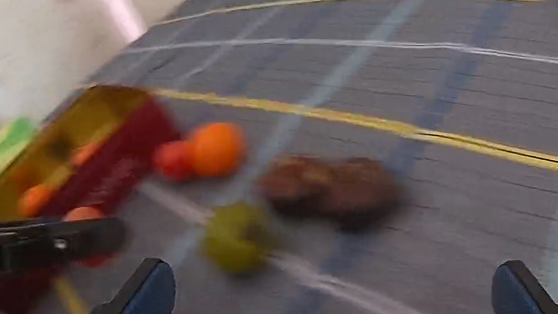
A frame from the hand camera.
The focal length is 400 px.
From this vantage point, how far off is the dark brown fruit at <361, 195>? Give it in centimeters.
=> 19.7
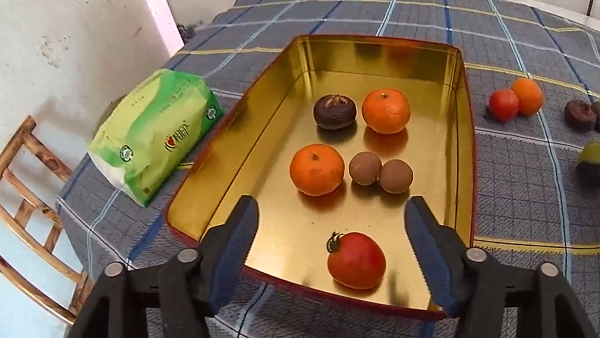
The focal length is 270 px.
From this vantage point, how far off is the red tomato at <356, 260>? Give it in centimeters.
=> 13.3
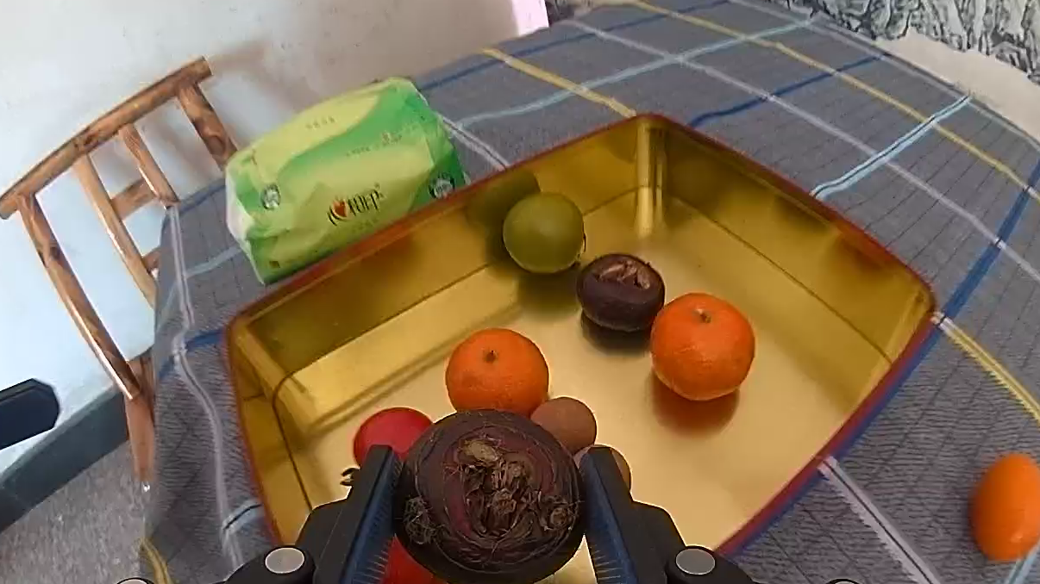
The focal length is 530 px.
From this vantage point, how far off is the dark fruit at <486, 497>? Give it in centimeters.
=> 10.3
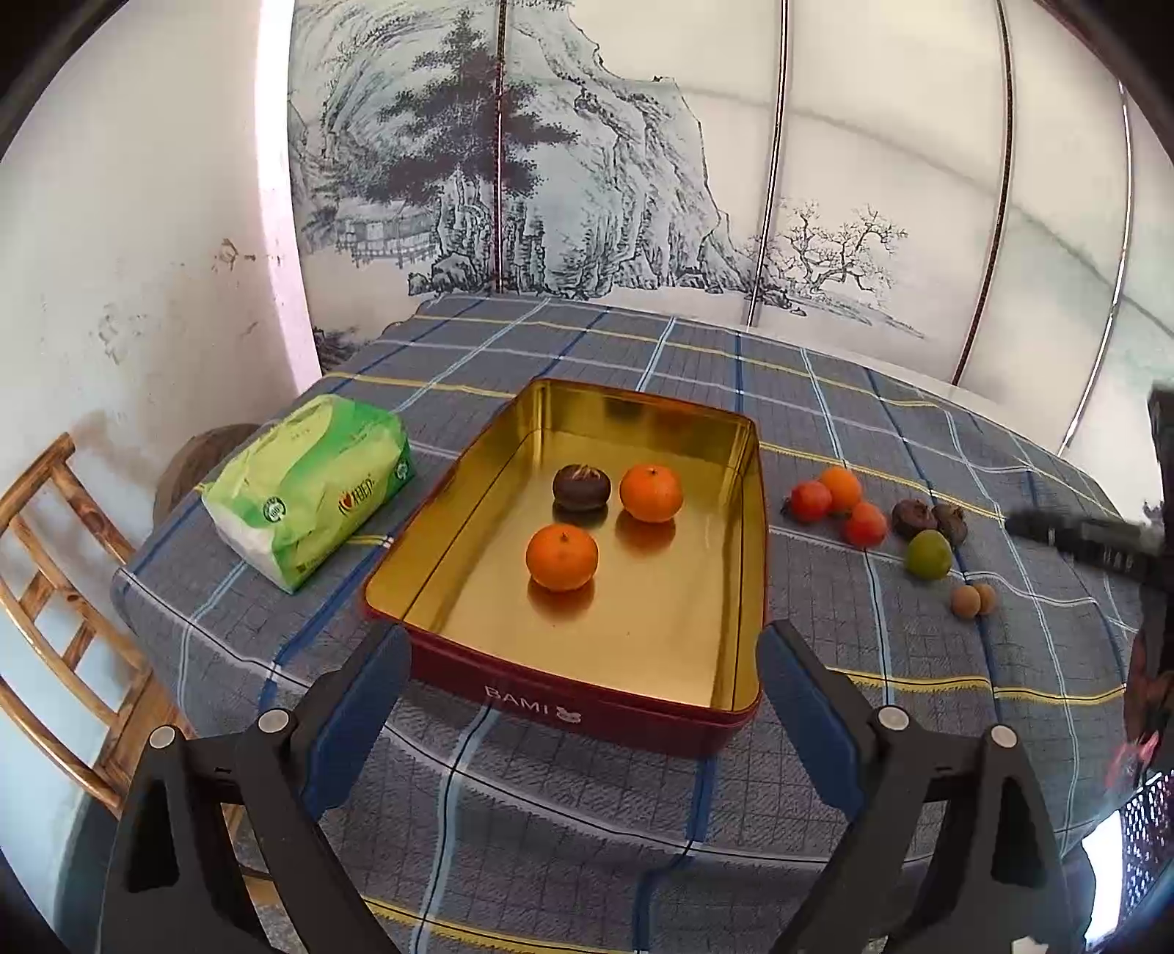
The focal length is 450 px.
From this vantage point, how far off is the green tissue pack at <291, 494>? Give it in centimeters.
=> 22.9
